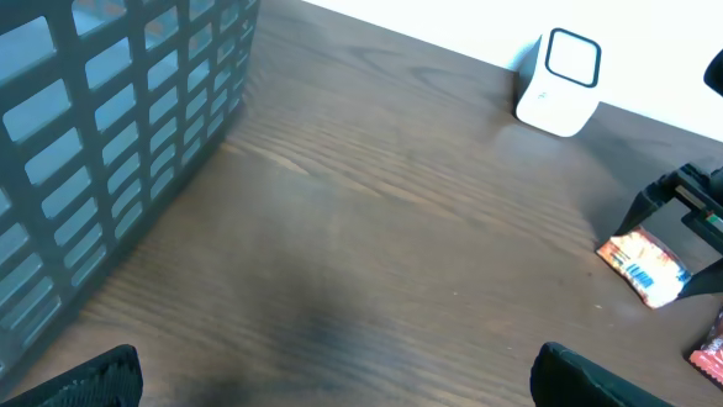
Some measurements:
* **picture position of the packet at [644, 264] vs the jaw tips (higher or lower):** higher
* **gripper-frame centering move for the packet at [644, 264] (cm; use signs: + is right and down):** (28.9, 12.8)
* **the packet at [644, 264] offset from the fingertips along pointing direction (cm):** 24.9
